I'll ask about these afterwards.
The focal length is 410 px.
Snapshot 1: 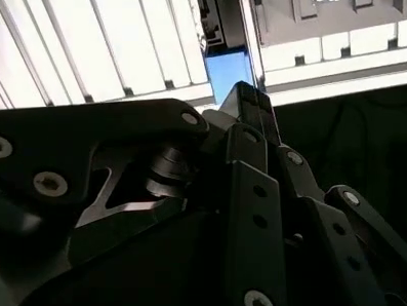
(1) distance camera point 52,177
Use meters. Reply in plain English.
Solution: 0.08 m from the camera.
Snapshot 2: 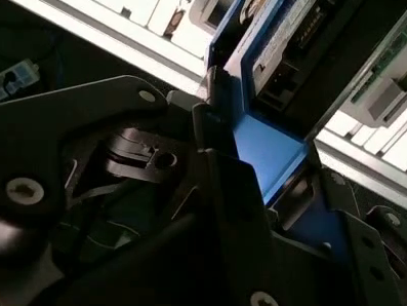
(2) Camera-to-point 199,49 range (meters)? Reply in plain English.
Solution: Around 0.36 m.
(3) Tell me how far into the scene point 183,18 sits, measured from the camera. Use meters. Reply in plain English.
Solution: Depth: 0.35 m.
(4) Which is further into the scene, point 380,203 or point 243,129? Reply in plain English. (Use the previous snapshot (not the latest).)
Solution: Farther: point 380,203
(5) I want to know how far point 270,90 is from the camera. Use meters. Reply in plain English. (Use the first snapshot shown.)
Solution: Depth: 0.37 m.
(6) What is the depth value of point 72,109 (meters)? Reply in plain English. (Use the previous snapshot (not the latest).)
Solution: I'd say 0.09 m.
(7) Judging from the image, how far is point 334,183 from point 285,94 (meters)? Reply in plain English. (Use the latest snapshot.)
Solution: Around 0.03 m.
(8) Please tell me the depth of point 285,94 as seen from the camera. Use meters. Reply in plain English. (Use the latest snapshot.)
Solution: Close to 0.12 m.
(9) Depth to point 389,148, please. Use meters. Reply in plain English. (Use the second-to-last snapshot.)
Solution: Its depth is about 1.39 m.
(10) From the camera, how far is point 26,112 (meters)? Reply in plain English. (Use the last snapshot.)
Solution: Maybe 0.09 m.
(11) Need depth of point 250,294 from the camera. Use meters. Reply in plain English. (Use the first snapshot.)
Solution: It's roughly 0.07 m from the lens.
